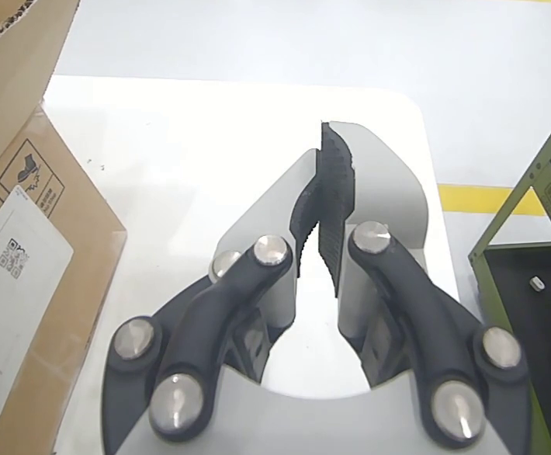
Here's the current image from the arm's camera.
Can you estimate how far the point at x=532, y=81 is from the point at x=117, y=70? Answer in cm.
around 176.3 cm
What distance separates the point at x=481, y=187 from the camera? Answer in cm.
around 111.4 cm
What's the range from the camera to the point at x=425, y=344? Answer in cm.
around 7.3 cm
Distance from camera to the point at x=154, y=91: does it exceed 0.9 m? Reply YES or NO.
NO
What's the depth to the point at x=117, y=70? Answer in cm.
around 152.3 cm
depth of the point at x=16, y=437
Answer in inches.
around 10.0 in
